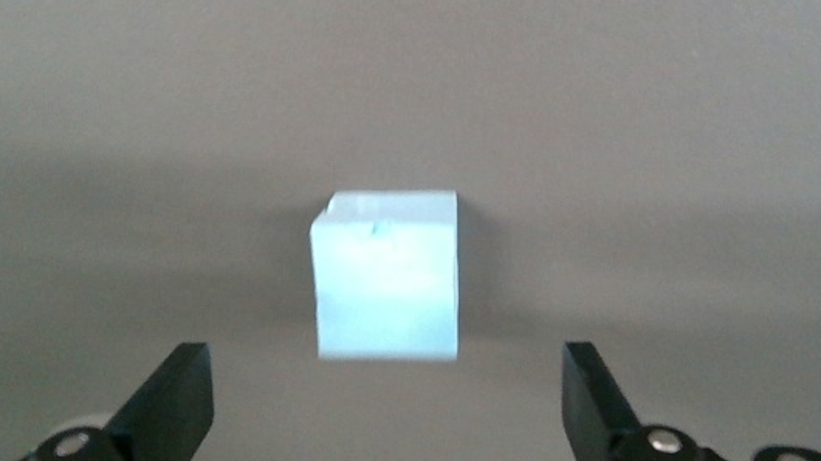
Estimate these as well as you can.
The true width of the blue block is 0.06 m.
